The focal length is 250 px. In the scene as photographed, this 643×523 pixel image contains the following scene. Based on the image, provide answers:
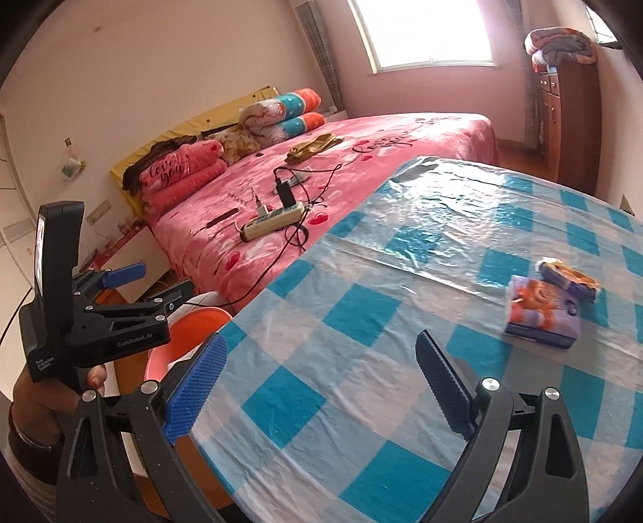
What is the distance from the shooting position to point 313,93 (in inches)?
75.32

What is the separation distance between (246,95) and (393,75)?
5.340 ft

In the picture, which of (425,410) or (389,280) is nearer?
(425,410)

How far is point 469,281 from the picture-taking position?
8.46 inches

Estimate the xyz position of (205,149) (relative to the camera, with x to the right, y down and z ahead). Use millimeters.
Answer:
(-842, -832, 1477)

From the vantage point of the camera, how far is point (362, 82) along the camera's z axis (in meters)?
2.35

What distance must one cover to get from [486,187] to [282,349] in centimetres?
37.6

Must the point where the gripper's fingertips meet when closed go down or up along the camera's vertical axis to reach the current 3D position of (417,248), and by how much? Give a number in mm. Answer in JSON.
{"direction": "up", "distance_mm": 57}

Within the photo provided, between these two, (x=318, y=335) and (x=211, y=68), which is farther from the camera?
(x=211, y=68)

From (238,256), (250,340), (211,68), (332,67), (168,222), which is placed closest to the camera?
(250,340)

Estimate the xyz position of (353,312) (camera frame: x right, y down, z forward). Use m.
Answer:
(0.029, 0.043, 0.232)

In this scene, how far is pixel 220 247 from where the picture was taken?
2.225ft

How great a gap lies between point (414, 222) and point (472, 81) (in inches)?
100.79

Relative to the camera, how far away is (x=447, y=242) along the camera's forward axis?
0.26m

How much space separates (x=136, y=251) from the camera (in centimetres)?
144.1

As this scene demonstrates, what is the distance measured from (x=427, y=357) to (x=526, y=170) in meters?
2.18

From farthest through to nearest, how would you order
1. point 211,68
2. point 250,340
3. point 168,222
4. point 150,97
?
point 211,68 → point 150,97 → point 168,222 → point 250,340

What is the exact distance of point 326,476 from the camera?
0.416 feet

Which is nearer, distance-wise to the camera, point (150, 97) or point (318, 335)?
point (318, 335)

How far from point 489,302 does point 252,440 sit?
0.24 metres

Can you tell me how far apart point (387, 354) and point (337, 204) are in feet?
1.65

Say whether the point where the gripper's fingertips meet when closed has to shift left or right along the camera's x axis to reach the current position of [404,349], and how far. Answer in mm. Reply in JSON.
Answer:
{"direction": "right", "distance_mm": 66}

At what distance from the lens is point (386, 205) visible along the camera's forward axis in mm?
353

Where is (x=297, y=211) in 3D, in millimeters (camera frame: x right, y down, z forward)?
(-68, -143, 626)

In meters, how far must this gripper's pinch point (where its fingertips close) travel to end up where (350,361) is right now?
0.08

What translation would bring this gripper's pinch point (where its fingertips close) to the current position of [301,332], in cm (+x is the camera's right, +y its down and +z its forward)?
(-2.2, 2.6, 10.2)

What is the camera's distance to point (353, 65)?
7.341 ft
